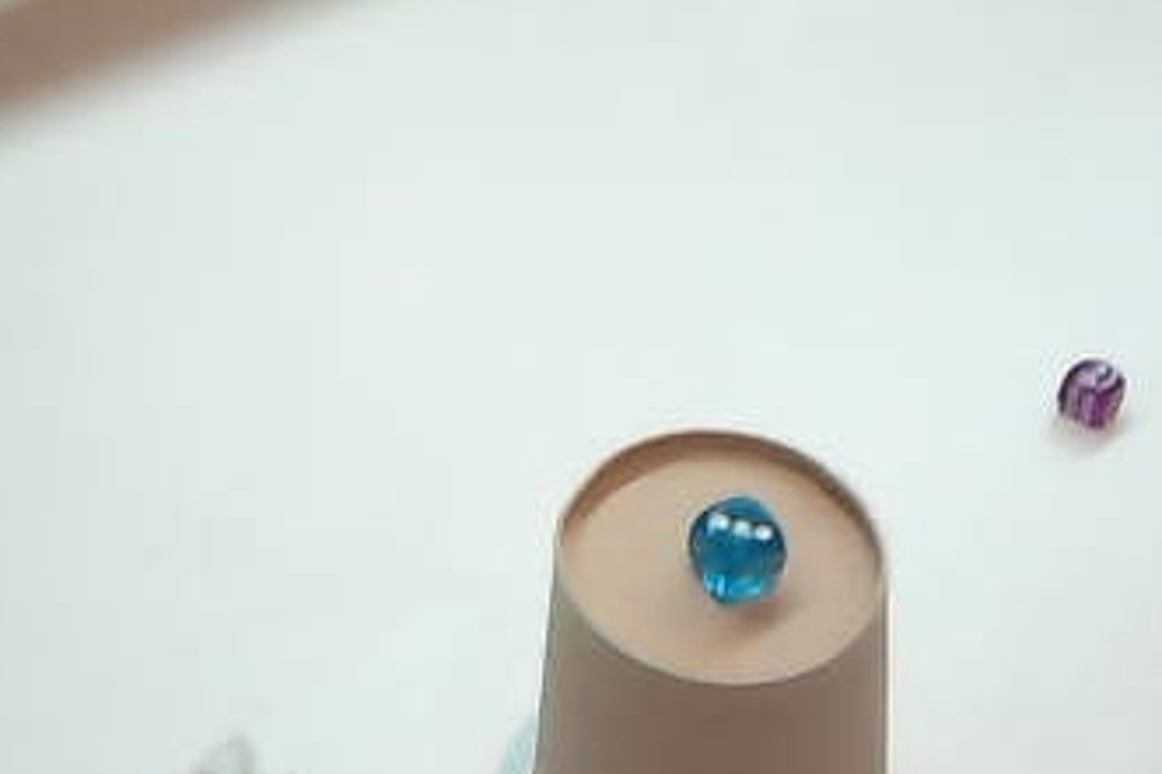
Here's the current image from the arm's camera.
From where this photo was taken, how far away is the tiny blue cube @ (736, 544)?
24.9 centimeters, roughly.
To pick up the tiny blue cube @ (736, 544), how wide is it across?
Best guess: 1.5 centimeters.
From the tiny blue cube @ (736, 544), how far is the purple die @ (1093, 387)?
roughly 17.8 centimeters
